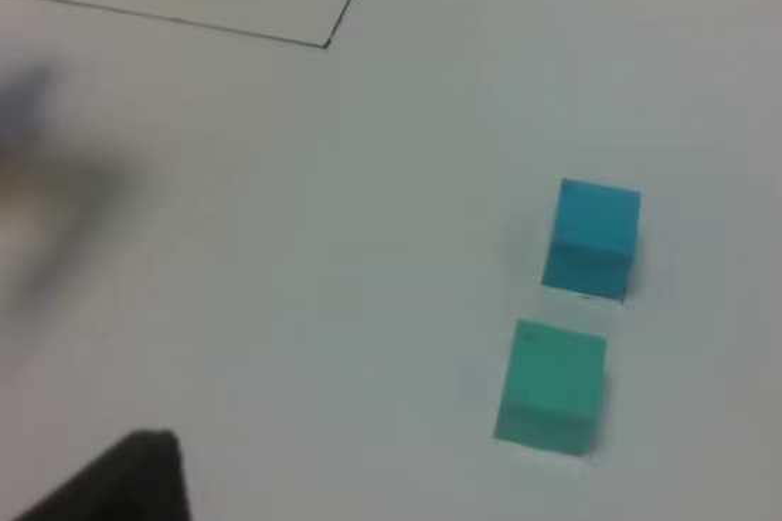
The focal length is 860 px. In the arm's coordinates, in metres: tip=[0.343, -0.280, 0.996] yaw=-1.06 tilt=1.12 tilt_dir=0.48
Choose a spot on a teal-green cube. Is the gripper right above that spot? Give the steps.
Teal-green cube: pixel (553, 397)
Where the gripper would land: below the image
Gap right in the image: about 0.056 m
Gap up in the image: about 0.125 m
Image right, in the arm's axes = (cos(yaw), sin(yaw)) = (cos(-1.06), sin(-1.06)) = (0.489, -0.872)
Image up, in the arm's axes = (-sin(yaw), cos(yaw)) = (0.872, 0.489)
Move = gap right * image right + gap up * image up = 0.056 * (0.489, -0.872) + 0.125 * (0.872, 0.489) = (0.136, 0.012) m
Target = tip + move = (0.343, -0.280) + (0.136, 0.012) = (0.479, -0.268) m
Distance to move = sqrt(0.136^2 + 0.012^2) = 0.137 m
Lined up (within 0.02 m)? 0.137 >= 0.02, so no
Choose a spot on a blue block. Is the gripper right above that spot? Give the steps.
Blue block: pixel (597, 221)
Where the gripper would land: below the image
Gap right in the image: about 0.084 m
Gap up in the image: about 0.215 m
Image right, in the arm's axes = (cos(yaw), sin(yaw)) = (cos(-1.06), sin(-1.06)) = (0.489, -0.872)
Image up, in the arm's axes = (-sin(yaw), cos(yaw)) = (0.872, 0.489)
Move = gap right * image right + gap up * image up = 0.084 * (0.489, -0.872) + 0.215 * (0.872, 0.489) = (0.229, 0.032) m
Target = tip + move = (0.343, -0.280) + (0.229, 0.032) = (0.572, -0.248) m
Distance to move = sqrt(0.229^2 + 0.032^2) = 0.231 m
Lined up (within 0.02 m)? 0.231 >= 0.02, so no
